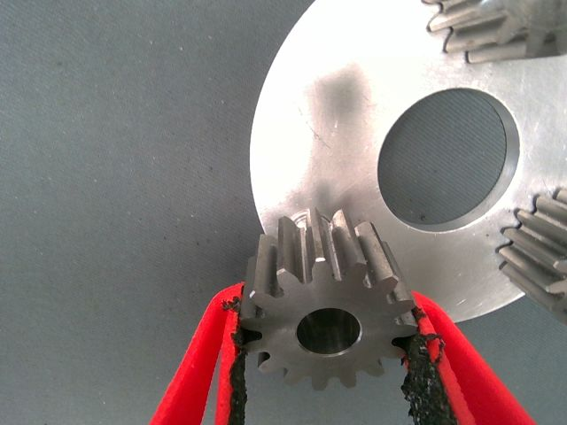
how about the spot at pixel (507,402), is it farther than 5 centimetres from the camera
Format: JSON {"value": true}
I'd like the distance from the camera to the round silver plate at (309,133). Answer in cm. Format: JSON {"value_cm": 11.5}
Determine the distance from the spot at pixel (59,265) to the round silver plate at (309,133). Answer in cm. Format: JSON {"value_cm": 10.8}
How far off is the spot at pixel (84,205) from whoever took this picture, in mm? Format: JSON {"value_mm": 126}
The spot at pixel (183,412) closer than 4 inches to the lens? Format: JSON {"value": true}
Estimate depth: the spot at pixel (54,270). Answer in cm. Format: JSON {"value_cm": 13.4}
